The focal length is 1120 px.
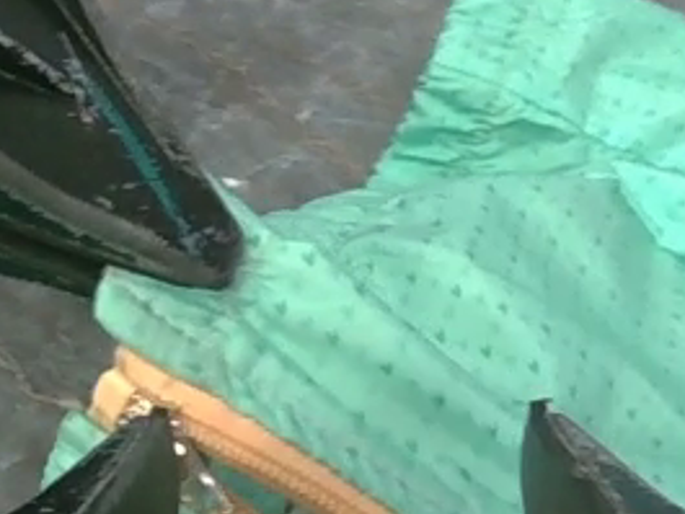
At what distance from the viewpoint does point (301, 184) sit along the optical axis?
1.036ft

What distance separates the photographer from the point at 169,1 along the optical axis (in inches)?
13.97

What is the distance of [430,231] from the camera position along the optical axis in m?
0.234

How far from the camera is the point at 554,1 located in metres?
0.312

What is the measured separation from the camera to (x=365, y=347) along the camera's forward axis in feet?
0.574

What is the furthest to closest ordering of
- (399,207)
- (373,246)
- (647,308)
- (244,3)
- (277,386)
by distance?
(244,3) → (647,308) → (399,207) → (373,246) → (277,386)

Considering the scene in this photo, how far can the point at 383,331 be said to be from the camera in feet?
0.579

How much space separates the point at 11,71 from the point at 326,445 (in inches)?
2.93

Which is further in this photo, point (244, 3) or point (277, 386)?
point (244, 3)

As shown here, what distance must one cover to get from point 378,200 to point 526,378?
0.195 ft

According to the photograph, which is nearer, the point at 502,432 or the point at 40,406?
the point at 502,432

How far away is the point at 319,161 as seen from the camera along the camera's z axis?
1.054 ft

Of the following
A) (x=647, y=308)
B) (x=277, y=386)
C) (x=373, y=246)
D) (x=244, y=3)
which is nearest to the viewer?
(x=277, y=386)

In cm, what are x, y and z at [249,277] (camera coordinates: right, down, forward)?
(-1.4, 0.3, 17.6)

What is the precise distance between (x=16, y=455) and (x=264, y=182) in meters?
0.102

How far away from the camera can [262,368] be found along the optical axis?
0.556 feet

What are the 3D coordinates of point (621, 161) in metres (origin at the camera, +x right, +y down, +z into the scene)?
(0.072, -0.025, 0.290)

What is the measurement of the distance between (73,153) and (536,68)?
0.548 ft

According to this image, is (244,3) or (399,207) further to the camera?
(244,3)

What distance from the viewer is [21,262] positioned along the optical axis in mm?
172

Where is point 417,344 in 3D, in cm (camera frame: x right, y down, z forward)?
(1.2, 1.4, 17.9)

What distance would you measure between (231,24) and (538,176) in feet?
0.427
